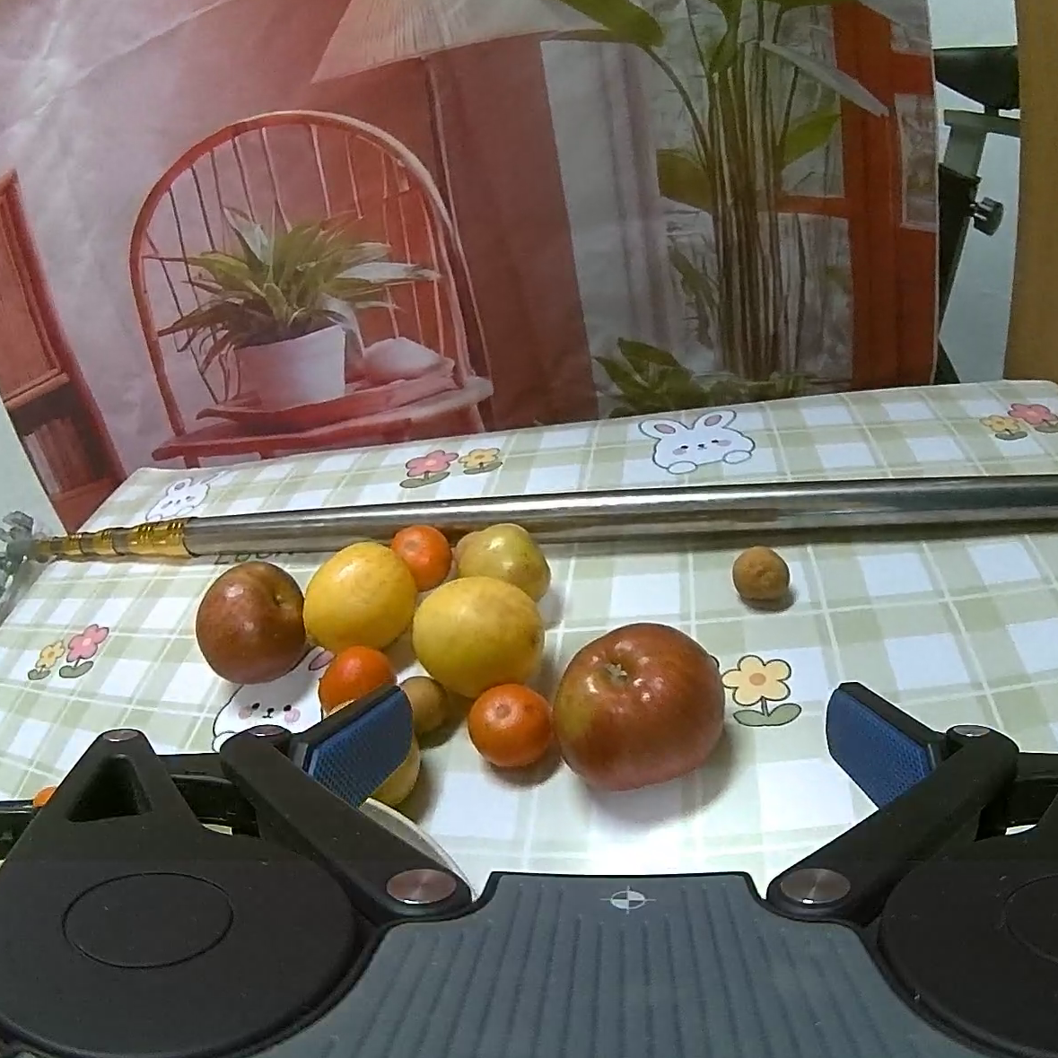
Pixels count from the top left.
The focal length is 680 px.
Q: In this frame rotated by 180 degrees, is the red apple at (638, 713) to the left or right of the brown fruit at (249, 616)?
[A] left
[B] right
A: A
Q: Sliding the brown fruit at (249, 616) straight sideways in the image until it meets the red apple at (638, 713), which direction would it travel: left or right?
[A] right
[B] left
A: A
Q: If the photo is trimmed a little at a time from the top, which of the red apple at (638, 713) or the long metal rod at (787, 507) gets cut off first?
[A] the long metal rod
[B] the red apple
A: A
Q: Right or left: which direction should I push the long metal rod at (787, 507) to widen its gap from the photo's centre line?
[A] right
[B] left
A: A
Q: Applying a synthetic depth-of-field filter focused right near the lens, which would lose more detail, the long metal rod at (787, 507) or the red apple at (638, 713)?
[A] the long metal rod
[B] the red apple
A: A
